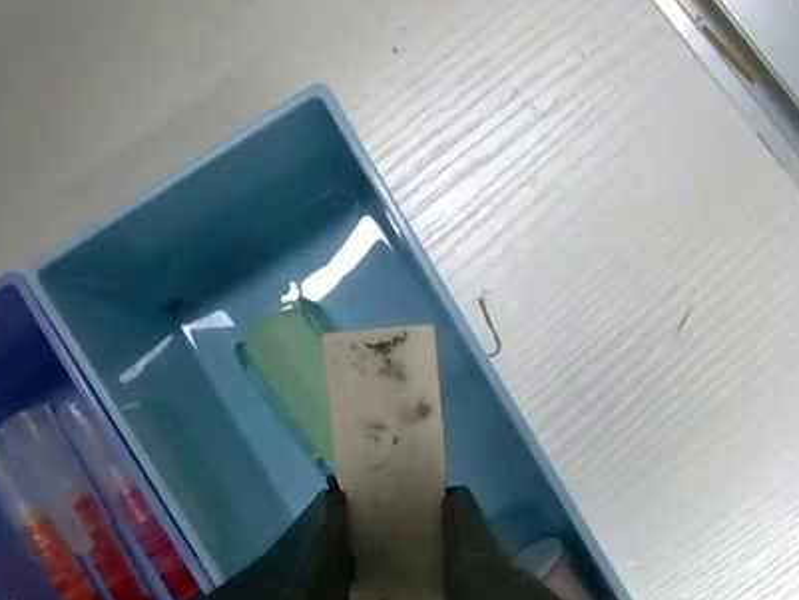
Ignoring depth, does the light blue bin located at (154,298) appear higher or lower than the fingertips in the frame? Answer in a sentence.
In the frame, the light blue bin located at (154,298) appears higher than the fingertips.
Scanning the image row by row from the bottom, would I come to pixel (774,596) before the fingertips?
Yes.
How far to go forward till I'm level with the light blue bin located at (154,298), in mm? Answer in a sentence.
The light blue bin located at (154,298) lies ahead of the gripper tips, along the gripper axis, by 81 mm.
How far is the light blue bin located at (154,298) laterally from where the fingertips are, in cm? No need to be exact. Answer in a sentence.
The off-center distance of the light blue bin located at (154,298) from the gripper centerline is 7 cm to the left.
